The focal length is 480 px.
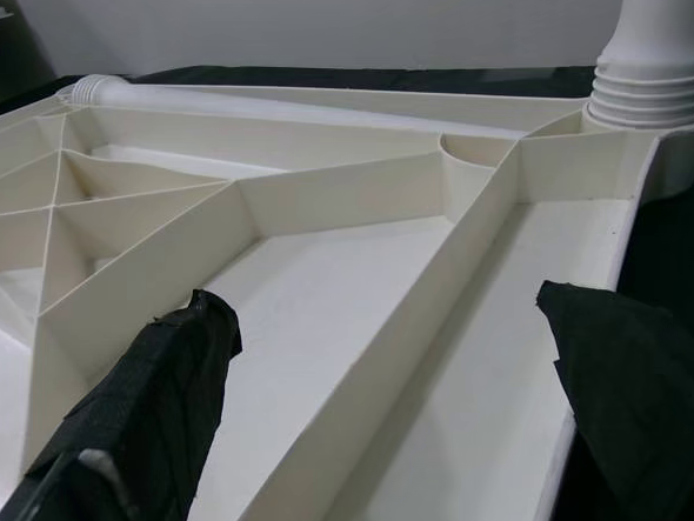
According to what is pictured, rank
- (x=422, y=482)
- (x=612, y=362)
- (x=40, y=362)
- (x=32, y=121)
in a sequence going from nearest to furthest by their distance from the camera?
(x=612, y=362), (x=422, y=482), (x=40, y=362), (x=32, y=121)

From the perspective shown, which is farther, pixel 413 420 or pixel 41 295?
pixel 41 295

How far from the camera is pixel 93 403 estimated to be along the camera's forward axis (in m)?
0.064

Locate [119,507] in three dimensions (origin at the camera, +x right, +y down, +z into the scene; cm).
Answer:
(-2.9, 3.1, 6.2)

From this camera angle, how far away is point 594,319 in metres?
0.082

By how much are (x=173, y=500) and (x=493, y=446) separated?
10.7 cm

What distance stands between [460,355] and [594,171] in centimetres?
13.0

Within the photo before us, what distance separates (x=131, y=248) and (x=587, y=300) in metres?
0.199

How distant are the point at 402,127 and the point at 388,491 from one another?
21.7 centimetres

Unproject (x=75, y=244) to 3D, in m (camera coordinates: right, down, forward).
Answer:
(-0.156, -0.010, 0.282)

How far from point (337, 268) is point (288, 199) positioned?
0.054m

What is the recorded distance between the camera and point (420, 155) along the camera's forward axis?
255 mm

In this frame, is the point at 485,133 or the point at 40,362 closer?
the point at 40,362

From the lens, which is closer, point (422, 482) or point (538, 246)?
point (422, 482)

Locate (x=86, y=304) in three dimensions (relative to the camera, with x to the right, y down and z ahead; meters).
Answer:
(-0.112, 0.019, 0.210)

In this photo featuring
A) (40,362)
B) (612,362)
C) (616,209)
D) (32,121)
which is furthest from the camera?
(32,121)

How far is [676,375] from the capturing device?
2.47 inches

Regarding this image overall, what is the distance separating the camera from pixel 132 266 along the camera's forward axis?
22.6 cm

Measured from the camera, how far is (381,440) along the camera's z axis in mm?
157

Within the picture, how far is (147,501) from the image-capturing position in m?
0.065

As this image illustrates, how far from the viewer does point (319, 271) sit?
0.253m

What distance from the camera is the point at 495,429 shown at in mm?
153
